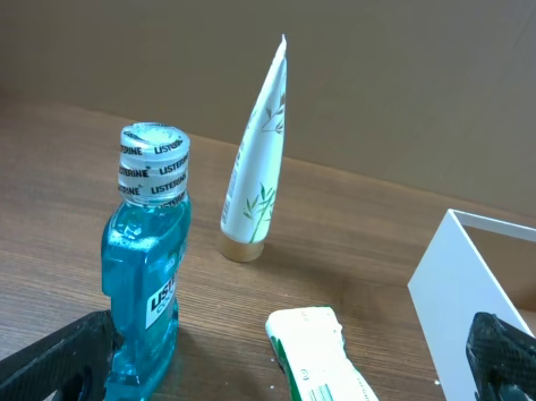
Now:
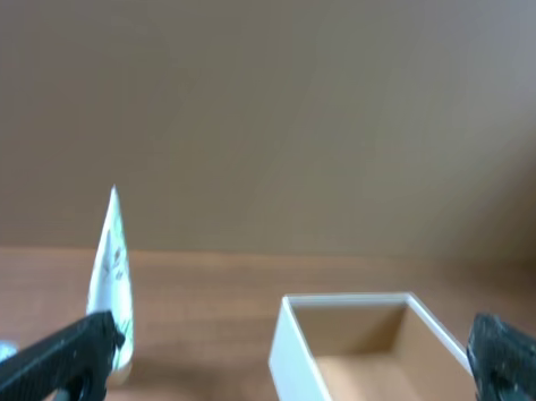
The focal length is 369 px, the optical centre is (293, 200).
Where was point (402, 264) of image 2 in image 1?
out of view
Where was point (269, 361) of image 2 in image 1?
[407, 284]
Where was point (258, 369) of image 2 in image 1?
[395, 288]
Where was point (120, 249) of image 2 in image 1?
[284, 98]
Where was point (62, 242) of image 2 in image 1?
[201, 128]
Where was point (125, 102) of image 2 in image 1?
out of view
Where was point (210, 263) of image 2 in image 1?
[342, 178]
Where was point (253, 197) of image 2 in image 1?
[404, 113]
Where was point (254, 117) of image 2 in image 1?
[430, 9]
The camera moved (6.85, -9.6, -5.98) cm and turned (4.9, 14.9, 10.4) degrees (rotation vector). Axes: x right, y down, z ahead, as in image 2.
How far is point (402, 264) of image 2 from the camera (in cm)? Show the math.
Match in image 1: out of view, so can't triangulate
Depth by eye ≈ 78.8 cm
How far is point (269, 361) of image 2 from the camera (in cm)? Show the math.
Match in image 1: (407, 284)
Lens distortion: small
Without the rotation = (407, 284) rotated by (-4.9, -14.9, -10.4) degrees = (325, 300)
Shift in y = 300 − 361 = -61 px
Pixels from centre = 300 − 200 = 100 px
Depth = (focal length × move down − pixels from centre × move ahead) / shift = (369 × (-9.6) − 100 × (-5.98)) / (-61) = (-3542.4 − (-598)) / (-61) = -2944.4 / (-61) = 48.3 cm
